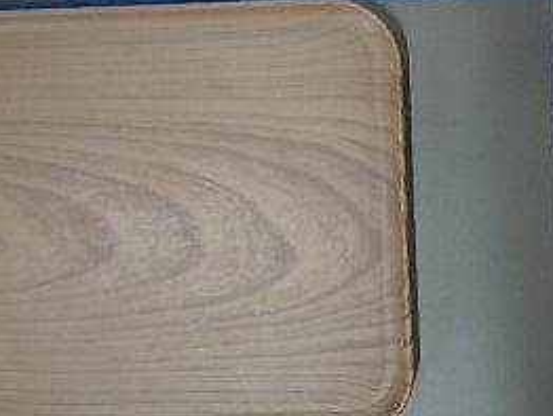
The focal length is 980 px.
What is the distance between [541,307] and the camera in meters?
0.496

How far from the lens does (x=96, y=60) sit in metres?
0.495

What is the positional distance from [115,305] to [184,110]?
108 mm

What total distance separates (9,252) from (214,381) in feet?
0.407

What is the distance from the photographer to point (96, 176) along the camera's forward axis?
509 millimetres

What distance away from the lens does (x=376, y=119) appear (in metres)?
0.483

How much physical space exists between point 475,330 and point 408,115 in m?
0.118

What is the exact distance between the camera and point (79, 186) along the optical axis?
512mm

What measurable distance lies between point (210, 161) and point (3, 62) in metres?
0.113

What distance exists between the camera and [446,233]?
493 mm

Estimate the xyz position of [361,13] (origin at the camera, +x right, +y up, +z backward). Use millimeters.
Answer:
(41, 95, -471)

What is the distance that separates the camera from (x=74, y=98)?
1.644ft

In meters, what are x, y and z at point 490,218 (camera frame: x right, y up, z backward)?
(0.108, -0.006, -0.488)

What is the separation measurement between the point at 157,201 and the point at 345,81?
0.373ft

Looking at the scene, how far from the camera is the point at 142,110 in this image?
1.634ft

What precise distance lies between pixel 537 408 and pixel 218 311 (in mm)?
173

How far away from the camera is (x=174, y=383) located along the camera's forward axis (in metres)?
0.531

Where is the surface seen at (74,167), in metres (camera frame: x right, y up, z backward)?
(-0.101, 0.021, -0.510)
